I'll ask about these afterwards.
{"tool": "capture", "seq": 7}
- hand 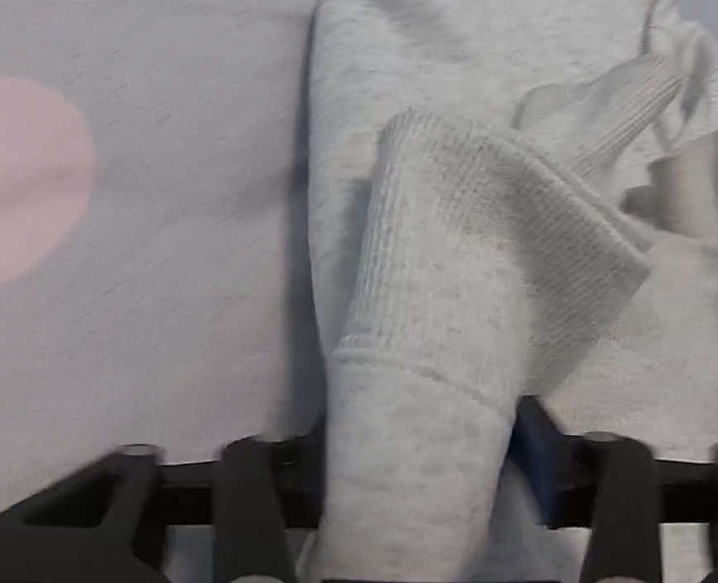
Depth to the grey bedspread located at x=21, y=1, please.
~0.172 meters
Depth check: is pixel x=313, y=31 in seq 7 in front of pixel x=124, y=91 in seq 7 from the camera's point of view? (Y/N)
N
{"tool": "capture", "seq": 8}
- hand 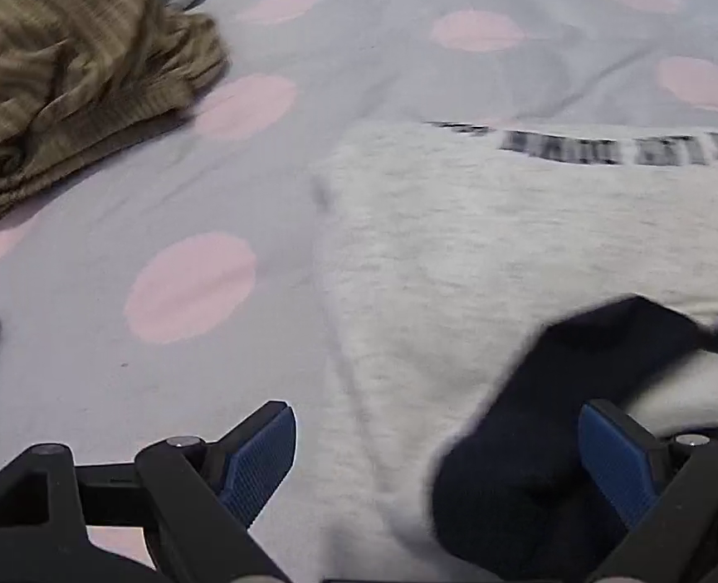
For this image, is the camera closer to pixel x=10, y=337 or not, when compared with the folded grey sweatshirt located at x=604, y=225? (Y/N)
N
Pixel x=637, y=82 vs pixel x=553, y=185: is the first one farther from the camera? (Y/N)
Y
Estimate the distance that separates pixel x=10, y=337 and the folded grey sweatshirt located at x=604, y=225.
~0.323 meters
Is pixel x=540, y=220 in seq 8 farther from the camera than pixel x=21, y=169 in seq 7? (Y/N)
Y
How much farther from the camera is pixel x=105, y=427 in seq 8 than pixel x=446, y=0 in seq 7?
0.051 meters
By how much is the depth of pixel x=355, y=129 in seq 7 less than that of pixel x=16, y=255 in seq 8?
0.185 meters
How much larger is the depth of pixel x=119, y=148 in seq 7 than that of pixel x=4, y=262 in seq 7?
~0.025 meters
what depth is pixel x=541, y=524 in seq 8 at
~0.159 meters
